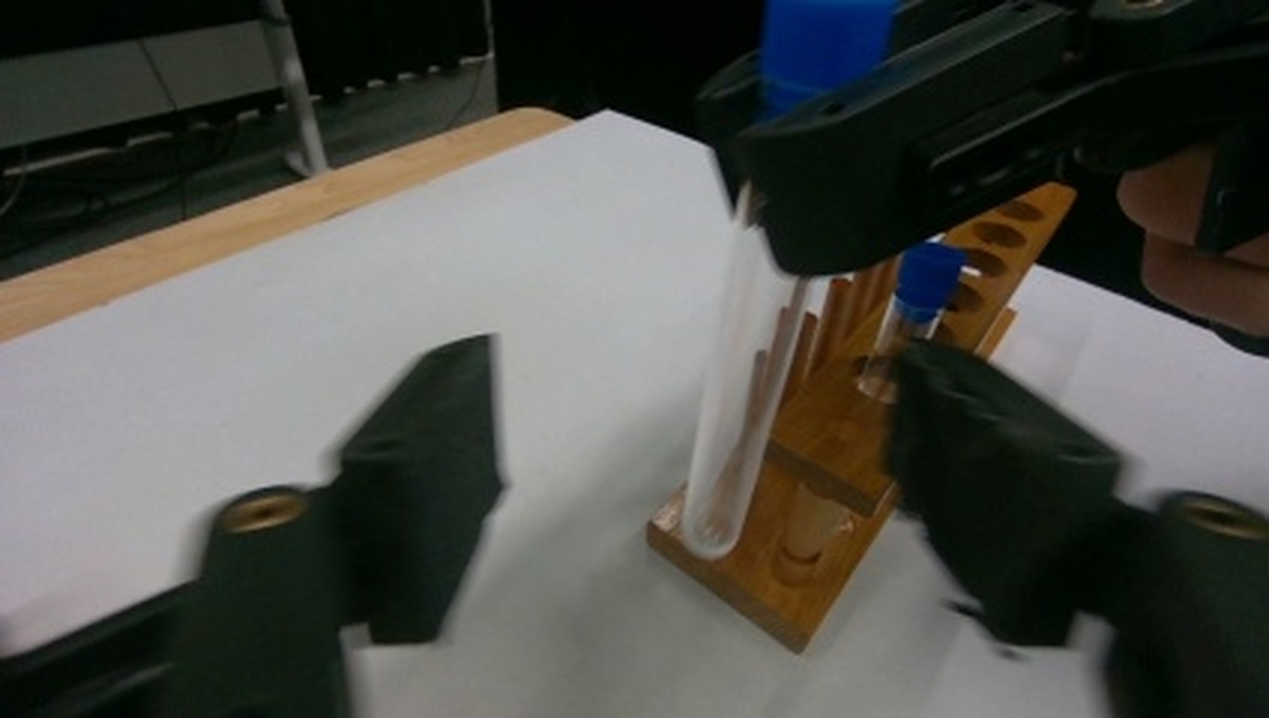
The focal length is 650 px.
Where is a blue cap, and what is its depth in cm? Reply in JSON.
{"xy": [932, 261], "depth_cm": 17.5}
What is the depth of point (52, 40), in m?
1.47
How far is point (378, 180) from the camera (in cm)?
49.7
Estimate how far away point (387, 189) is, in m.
0.49
